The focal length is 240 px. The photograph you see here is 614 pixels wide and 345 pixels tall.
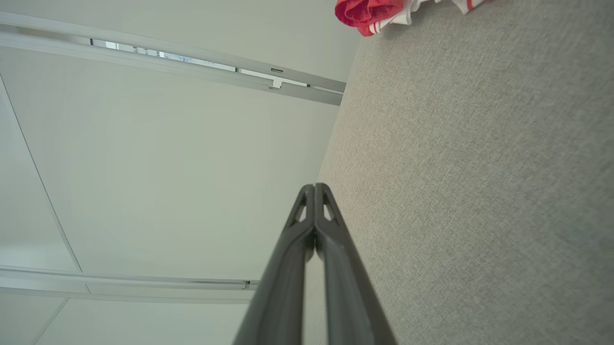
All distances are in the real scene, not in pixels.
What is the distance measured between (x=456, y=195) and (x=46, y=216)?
4.364 ft

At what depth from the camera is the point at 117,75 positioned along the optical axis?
654 mm

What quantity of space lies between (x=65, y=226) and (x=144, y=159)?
1.663ft

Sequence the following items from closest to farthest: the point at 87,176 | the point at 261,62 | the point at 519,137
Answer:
the point at 519,137 < the point at 261,62 < the point at 87,176

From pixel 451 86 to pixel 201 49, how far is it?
2.207 ft

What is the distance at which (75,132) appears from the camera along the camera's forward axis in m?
0.724

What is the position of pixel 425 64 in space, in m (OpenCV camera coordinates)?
(0.107, -0.095, 0.207)

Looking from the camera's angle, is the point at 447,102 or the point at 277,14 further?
the point at 277,14

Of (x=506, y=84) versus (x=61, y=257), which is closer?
(x=506, y=84)

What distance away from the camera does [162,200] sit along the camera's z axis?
894mm

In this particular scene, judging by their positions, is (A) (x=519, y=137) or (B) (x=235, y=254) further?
(B) (x=235, y=254)

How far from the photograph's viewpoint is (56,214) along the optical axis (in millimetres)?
881

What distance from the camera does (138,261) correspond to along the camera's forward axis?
105.4 cm

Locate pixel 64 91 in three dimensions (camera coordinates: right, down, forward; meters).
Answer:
(-0.703, -0.233, 0.658)

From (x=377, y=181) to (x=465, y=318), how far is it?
14.0cm

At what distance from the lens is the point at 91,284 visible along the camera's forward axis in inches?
42.97

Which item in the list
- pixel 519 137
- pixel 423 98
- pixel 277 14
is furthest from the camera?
pixel 277 14

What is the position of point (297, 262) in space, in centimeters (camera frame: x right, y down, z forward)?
(-0.2, 2.7, 6.9)

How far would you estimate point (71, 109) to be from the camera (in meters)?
0.688

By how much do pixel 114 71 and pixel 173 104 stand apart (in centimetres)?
17.1

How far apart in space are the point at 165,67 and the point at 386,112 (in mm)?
662

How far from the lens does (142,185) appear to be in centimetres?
85.1

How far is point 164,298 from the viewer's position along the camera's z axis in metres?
1.180
